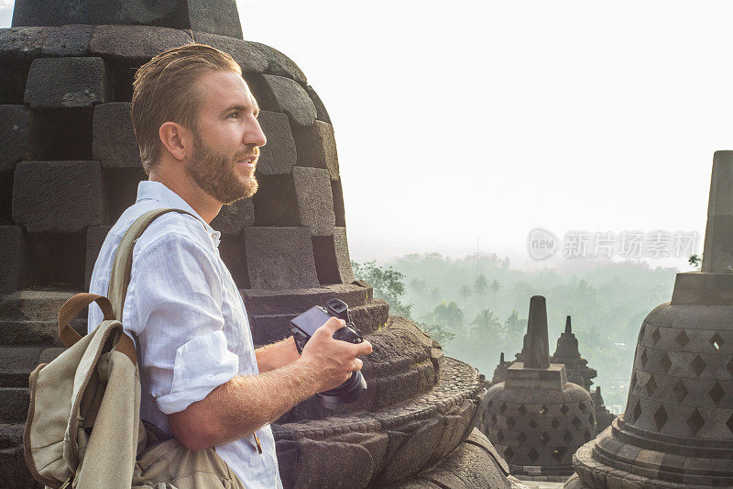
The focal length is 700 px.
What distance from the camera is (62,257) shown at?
388 cm

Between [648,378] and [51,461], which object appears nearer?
[51,461]

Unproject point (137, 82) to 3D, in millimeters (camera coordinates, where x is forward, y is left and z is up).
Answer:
(1707, 558, 396)

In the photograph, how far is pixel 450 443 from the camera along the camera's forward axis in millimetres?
3828

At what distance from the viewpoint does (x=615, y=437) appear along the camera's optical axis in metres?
7.36

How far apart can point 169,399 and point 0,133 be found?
3130mm

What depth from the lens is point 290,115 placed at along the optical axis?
420 centimetres

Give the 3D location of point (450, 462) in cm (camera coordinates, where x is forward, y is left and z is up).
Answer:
(396, -47, -123)

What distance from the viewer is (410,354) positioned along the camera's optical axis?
12.7 feet

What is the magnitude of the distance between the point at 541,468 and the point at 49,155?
336 inches

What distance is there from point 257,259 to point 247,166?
2168 millimetres

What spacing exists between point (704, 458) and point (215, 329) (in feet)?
21.8

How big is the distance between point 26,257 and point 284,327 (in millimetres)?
1482

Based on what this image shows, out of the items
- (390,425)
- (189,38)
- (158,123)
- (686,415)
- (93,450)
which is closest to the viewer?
(93,450)

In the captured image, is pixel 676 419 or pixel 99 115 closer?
pixel 99 115

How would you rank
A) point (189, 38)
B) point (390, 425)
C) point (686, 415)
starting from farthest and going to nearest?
1. point (686, 415)
2. point (189, 38)
3. point (390, 425)

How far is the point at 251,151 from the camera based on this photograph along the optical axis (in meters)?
1.72

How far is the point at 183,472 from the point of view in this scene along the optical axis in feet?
4.66

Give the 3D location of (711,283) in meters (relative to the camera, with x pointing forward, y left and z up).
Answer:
(7.16, -3.53, -0.40)

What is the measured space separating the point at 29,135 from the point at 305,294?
1.75 meters

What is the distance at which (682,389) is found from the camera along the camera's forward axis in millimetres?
6969

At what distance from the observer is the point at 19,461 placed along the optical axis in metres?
3.18

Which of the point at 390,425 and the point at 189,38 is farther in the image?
the point at 189,38
